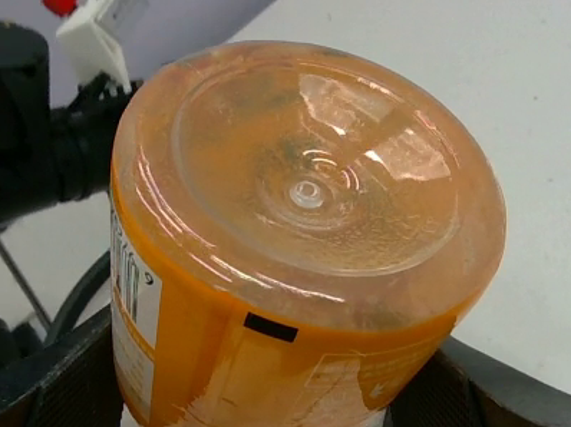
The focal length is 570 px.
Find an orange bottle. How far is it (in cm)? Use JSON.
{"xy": [310, 215], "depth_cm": 8.6}
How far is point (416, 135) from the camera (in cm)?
10.0
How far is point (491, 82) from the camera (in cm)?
60.0
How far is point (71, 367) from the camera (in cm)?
9.8
